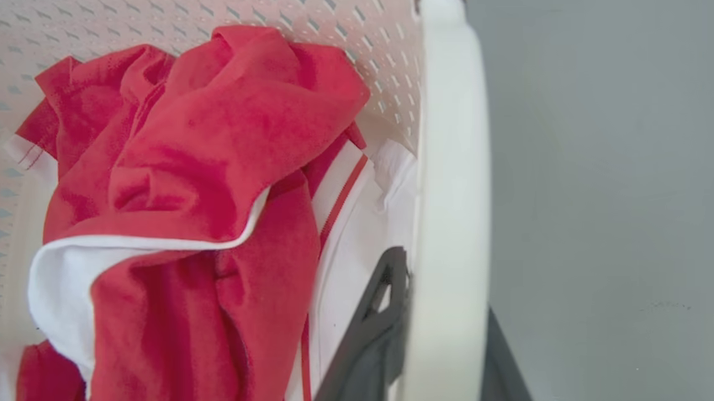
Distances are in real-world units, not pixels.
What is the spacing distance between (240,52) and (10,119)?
0.149 m

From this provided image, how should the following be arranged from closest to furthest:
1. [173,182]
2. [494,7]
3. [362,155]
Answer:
[173,182], [362,155], [494,7]

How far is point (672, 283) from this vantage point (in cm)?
18.1

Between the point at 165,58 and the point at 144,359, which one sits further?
the point at 165,58

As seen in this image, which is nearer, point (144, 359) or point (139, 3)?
point (144, 359)

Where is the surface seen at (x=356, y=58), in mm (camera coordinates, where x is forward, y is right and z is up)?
(163, 0, 54)

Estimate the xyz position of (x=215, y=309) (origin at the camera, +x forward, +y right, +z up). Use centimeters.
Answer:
(16.3, -5.2, -4.1)

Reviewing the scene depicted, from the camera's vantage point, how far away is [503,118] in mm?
224

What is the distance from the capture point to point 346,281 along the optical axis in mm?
168

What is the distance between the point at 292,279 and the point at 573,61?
0.188 metres

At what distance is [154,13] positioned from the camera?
19.0 cm

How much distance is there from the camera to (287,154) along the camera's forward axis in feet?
0.485

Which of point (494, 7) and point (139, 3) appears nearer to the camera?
point (139, 3)

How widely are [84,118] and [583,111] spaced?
0.253 metres

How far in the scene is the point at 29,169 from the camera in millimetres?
235

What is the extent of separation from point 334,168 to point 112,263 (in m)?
0.084

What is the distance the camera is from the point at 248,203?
142 mm

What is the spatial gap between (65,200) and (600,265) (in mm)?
257

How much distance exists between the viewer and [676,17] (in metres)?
0.205

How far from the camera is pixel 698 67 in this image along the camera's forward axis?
0.643 feet

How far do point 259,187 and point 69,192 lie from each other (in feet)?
0.384

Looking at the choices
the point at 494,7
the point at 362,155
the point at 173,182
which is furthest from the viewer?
the point at 494,7

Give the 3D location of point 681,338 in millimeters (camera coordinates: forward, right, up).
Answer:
(175, 155, -66)
